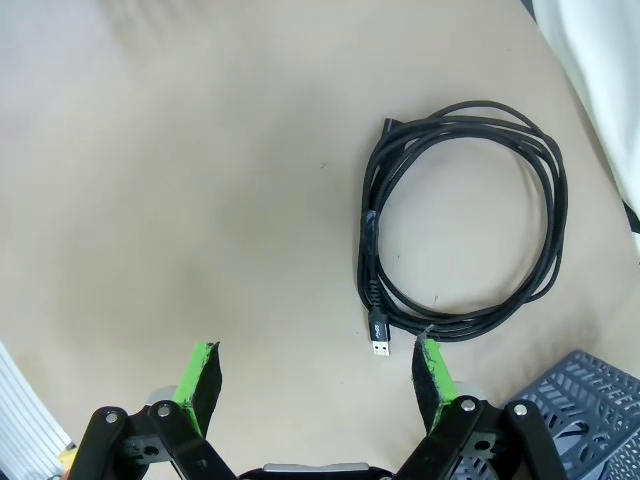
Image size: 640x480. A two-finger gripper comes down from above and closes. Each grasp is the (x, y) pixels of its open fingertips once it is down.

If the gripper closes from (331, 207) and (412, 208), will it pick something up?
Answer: Yes

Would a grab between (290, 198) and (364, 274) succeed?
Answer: No

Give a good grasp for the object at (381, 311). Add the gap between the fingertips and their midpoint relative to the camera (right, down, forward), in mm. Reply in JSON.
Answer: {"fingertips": [[476, 157], [485, 95]], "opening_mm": 48, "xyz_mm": [116, -88, 232]}

